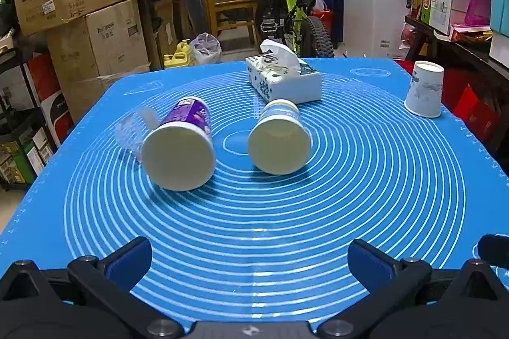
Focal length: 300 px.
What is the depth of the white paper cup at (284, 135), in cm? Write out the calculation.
Real size ≈ 6.5 cm
Endpoints: (248, 151), (304, 127)
Size in the image = √((304 − 248)² + (151 − 127)²) = 61 px
Depth = focal length × real size / size in the image = 300 × 6.5 / 61 = 32.0 cm
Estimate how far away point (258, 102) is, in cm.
48.7
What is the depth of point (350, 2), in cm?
161.5
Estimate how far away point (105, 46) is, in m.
0.969
